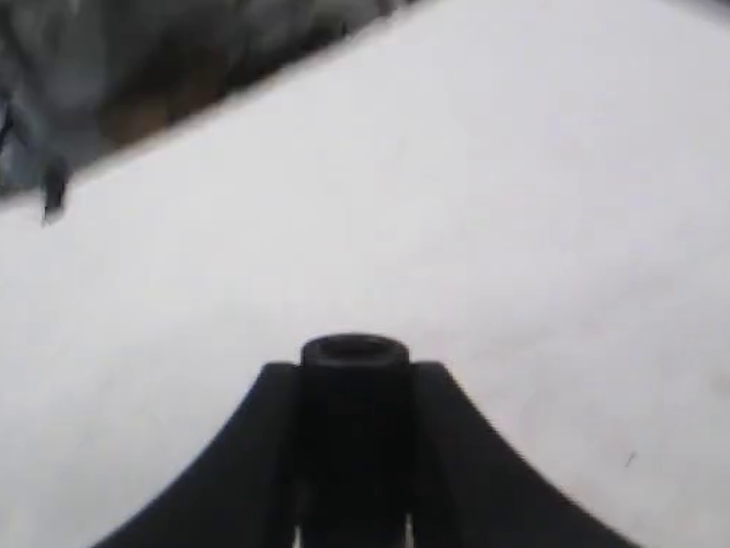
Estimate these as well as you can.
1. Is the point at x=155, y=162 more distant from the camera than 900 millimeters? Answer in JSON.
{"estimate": false}
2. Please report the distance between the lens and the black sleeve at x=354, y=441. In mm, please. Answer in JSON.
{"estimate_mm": 106}
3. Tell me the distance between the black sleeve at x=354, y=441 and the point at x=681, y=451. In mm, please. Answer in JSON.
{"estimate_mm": 222}
